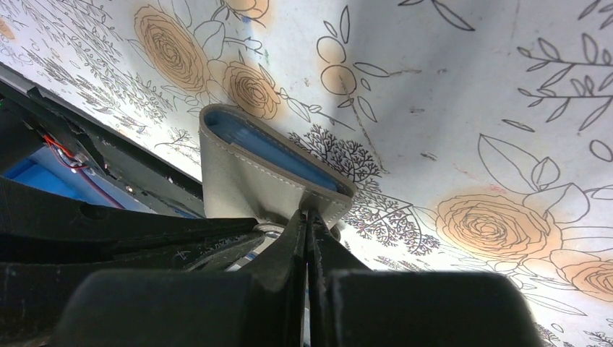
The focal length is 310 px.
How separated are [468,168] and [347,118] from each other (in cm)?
4.3

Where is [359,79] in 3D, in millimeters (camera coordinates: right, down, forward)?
(15, -30, 96)

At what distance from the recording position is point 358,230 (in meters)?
0.165

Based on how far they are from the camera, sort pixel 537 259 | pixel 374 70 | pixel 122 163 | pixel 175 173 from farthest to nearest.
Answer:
pixel 122 163
pixel 175 173
pixel 537 259
pixel 374 70

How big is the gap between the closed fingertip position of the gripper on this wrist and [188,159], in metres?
0.108

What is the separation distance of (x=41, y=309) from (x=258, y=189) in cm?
8.6

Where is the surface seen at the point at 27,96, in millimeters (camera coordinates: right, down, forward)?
(-263, -75, 288)

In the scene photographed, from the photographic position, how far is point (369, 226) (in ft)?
0.515

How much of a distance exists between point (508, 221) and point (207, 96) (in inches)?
5.25

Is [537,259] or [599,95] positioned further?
[537,259]

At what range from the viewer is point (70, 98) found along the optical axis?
0.803ft

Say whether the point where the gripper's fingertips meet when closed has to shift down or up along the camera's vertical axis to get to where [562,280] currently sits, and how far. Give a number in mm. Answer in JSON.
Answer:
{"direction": "down", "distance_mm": 20}

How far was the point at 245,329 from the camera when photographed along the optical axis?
0.031m

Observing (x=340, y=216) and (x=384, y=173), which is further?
(x=340, y=216)

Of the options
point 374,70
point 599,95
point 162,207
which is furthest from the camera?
point 162,207

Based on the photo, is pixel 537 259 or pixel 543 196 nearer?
pixel 543 196

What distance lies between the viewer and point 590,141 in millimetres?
75

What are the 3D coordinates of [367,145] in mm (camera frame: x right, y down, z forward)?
(21, -12, 116)

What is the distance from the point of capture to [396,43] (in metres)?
0.082

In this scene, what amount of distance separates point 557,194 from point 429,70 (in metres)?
0.053

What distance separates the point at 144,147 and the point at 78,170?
0.262 meters

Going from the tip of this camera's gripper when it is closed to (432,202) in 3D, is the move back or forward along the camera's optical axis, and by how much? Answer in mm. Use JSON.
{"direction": "back", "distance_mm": 29}

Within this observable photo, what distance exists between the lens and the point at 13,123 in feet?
1.010

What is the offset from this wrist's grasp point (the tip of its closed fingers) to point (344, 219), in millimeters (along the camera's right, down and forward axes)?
(19, 4, 14)

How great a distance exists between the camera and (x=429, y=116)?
0.093 metres

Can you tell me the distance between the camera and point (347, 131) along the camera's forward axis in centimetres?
11.5

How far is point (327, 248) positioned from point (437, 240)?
65 millimetres
